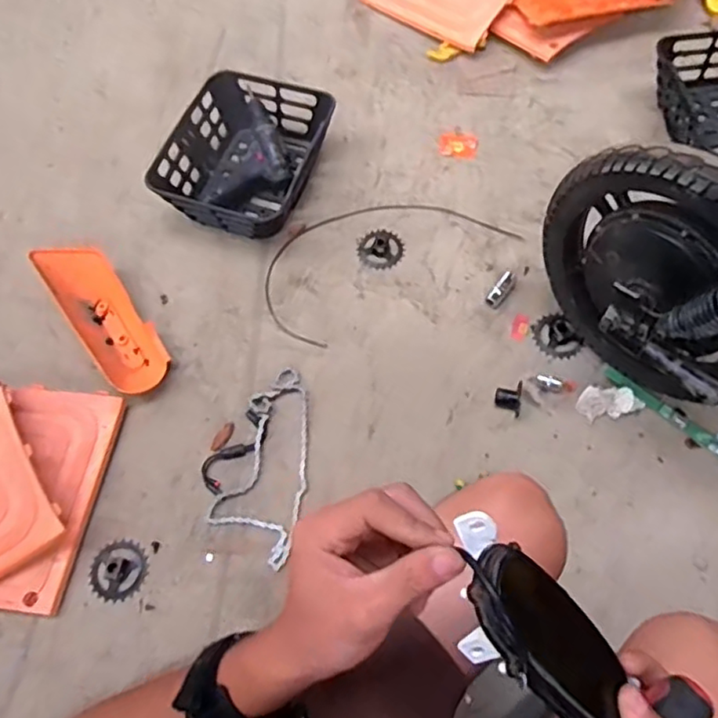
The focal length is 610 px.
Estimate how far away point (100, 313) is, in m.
1.03
